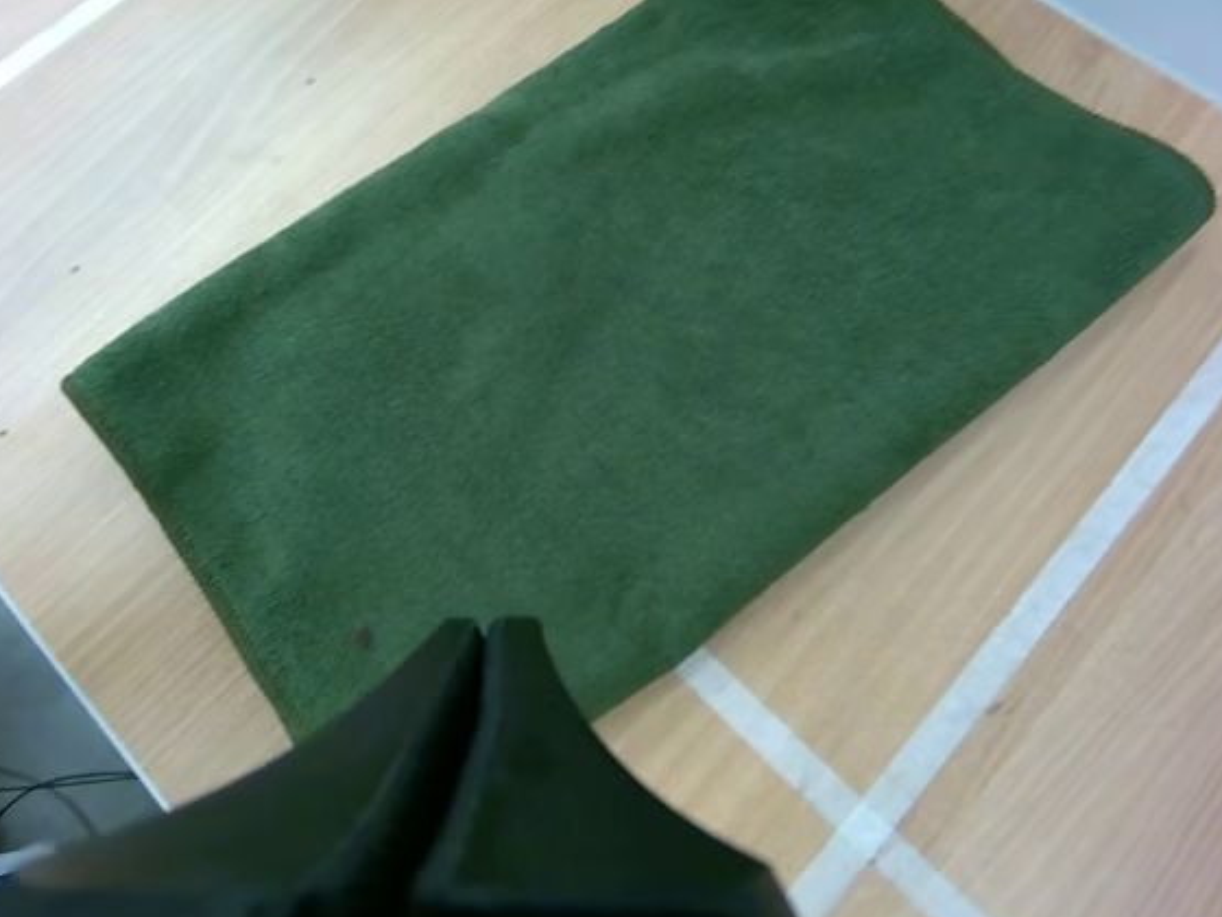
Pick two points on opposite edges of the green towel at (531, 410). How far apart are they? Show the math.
Real size ≈ 35.0 cm
Edges: (221, 617), (1029, 81)
Size in pixels = √((1029 - 221)² + (617 - 81)²) = 970 px
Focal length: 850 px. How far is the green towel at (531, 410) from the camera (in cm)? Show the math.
Depth = focal length × real size / size in pixels = 850 × 35.0 / 970 = 30.7 cm
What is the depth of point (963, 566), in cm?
27.5
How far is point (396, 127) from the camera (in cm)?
34.1
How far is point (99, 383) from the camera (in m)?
0.287
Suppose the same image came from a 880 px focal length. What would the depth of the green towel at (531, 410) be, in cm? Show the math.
Depth = focal length × real size / size in pixels = 880 × 35.0 / 970 = 31.8 cm
